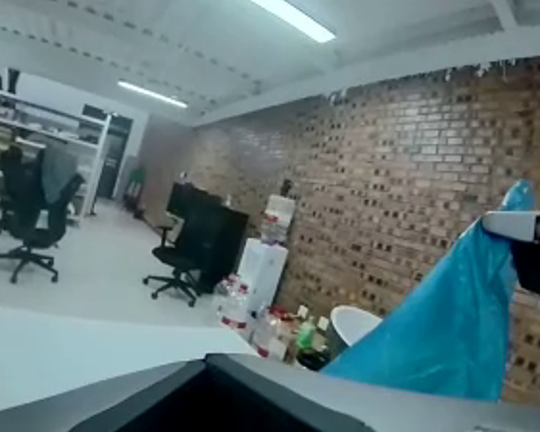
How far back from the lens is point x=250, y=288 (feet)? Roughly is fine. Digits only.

8

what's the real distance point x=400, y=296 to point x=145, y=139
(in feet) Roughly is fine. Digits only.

17

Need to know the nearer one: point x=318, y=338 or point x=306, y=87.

point x=318, y=338

